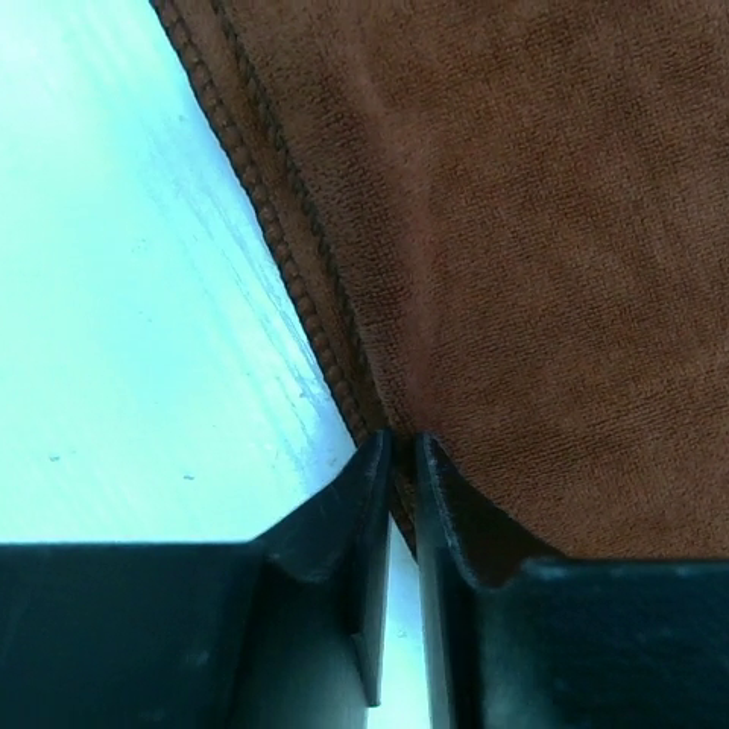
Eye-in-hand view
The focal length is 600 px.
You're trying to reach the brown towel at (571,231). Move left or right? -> Confirmed: right.
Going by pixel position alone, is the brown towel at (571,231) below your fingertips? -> No.
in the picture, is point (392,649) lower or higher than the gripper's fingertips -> In the picture, point (392,649) appears lower than the gripper's fingertips.
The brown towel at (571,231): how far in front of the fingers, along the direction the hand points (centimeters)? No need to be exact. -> Roughly 3 cm ahead of the tips.
